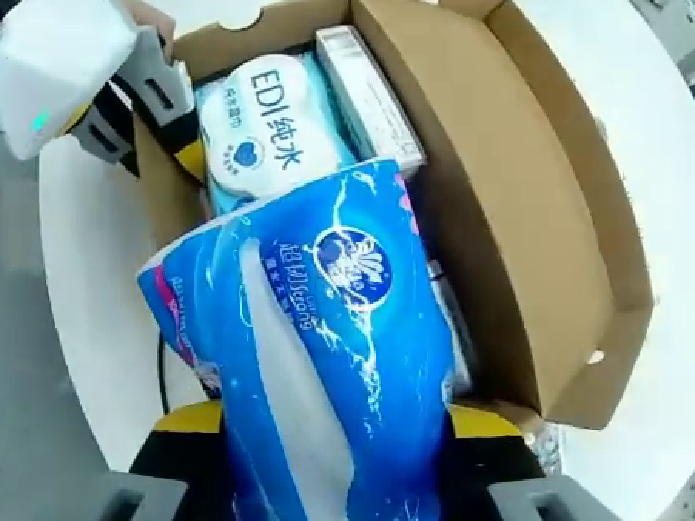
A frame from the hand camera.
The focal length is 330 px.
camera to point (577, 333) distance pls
The depth is 6.6 in.
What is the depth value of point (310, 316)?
Around 2.9 in.
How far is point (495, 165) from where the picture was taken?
Maybe 6.3 in.
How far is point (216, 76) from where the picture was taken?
7.3 in from the camera.
